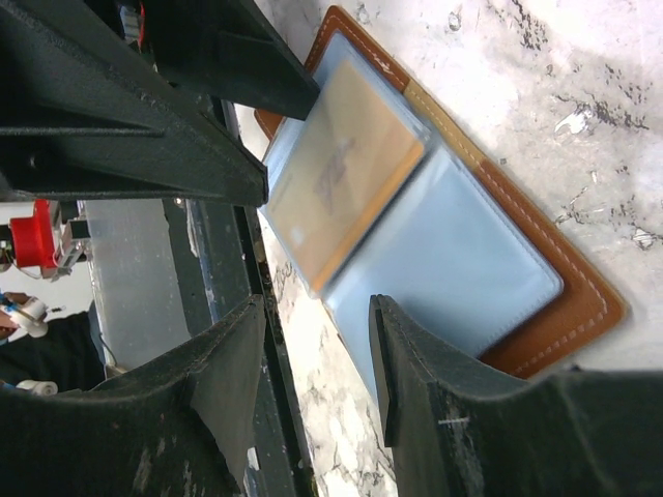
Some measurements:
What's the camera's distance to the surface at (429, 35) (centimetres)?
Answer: About 13.9 cm from the camera.
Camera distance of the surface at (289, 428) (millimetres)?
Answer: Maybe 261 mm.
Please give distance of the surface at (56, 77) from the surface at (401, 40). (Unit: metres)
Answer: They're about 0.112 m apart.
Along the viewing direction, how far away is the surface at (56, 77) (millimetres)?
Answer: I'd estimate 109 mm.
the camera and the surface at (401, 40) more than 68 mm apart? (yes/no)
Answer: yes
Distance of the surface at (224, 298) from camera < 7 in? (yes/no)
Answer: no
